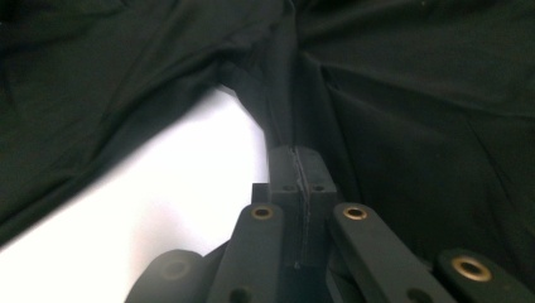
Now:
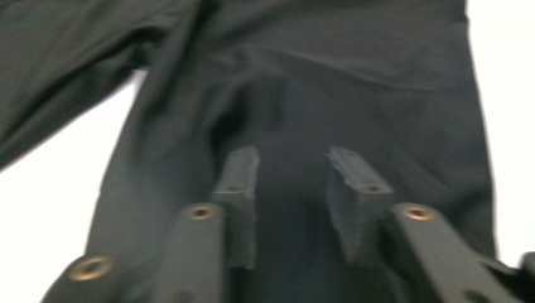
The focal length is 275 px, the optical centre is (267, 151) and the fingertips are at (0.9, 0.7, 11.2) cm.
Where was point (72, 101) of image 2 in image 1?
[155, 119]
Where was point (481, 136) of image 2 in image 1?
out of view
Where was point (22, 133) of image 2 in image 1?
[109, 148]
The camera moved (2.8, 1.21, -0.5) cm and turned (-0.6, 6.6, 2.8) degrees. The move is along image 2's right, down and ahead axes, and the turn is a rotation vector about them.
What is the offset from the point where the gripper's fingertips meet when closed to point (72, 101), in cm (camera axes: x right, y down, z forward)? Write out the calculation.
Match in image 1: (155, 119)
Lens distortion: small
Corrected for the turn = (155, 119) rotated by (0.6, -6.6, -2.8) degrees = (114, 121)
Disparity in x = 114 - 72 = 42 px
Pixels from centre = 114 - 267 = -153 px
Depth = (focal length * move right - pixels from centre * move ahead) / disparity = (275 * 2.8 - (-153) * (-0.5)) / 42 = (770 - 76.5) / 42 = 693.5 / 42 = 16.5 cm
Right of the camera = (x - centre x) * depth / focal length = (72 - 267) * 16.5 / 275 = -11.7 cm
Down from the camera = (y - centre y) * depth / focal length = (101 - 151) * 16.5 / 275 = -3.0 cm
Offset = (right, down, depth) - fingertips = (-11.7, -3.0, 16.5) - (0.9, 0.7, 11.2) = (-12.6, -3.7, 5.3) cm
Would closing now pinch that exact spot? no
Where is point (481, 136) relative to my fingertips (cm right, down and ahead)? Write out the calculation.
Match in image 1: out of view, so can't triangulate
Depth by eye ≈ 14.5 cm
Right of the camera = (x - centre x) * depth / focal length = (481 - 267) * 14.5 / 275 = 11.3 cm
Down from the camera = (y - centre y) * depth / focal length = (136 - 151) * 14.5 / 275 = -0.8 cm
Offset = (right, down, depth) - fingertips = (11.3, -0.8, 14.5) - (0.9, 0.7, 11.2) = (10.4, -1.5, 3.3) cm
Would closing now pinch that exact spot? no
